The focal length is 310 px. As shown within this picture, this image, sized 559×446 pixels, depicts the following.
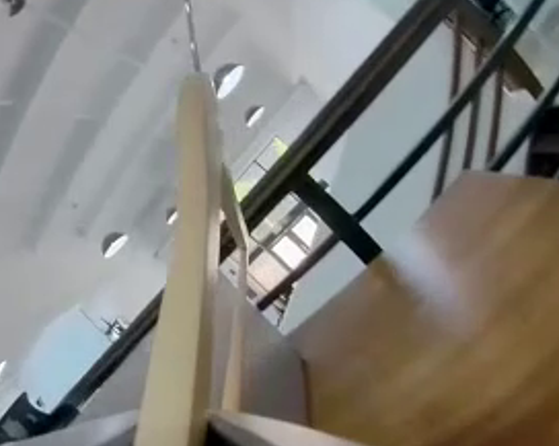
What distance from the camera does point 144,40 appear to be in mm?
3880

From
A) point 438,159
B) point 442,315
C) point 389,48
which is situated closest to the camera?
point 442,315

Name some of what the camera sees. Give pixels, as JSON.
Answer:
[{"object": "hanger", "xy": [188, 352]}]

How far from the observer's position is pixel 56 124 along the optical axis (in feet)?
11.377

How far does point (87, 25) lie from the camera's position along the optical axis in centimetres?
278.4

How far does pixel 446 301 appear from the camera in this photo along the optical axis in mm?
396

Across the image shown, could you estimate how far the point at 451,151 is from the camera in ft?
7.149

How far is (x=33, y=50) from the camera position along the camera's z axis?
7.858ft

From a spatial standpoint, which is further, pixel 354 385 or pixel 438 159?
pixel 438 159

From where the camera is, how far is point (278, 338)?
55.6cm

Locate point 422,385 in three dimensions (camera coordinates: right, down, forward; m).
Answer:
(0.162, 0.166, 0.313)

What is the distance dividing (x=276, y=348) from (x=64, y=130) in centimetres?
468.0

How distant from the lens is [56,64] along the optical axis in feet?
9.072

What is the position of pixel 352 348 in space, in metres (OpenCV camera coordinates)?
(0.121, 0.191, 0.478)

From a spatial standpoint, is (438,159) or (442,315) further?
(438,159)

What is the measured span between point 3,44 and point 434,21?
11.152 feet

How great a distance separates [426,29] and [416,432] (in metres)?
0.834

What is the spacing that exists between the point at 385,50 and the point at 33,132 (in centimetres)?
420.7
